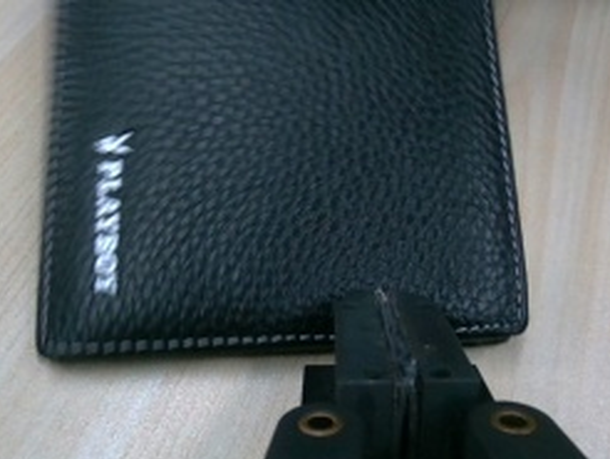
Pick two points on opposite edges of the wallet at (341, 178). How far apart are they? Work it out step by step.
Physical size ≈ 10.3 cm
Endpoints: (48, 178), (512, 178)
Size in the image = 512 - 48 = 464 px
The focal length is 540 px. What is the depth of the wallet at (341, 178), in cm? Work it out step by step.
Depth = focal length * physical size / size in the image = 540 * 10.3 / 464 = 12.0 cm
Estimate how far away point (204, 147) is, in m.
0.119
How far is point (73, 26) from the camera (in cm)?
12.8
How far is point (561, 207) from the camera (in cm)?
13.7
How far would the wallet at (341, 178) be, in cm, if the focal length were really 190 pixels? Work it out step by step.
Depth = focal length * physical size / size in the image = 190 * 10.3 / 464 = 4.2 cm
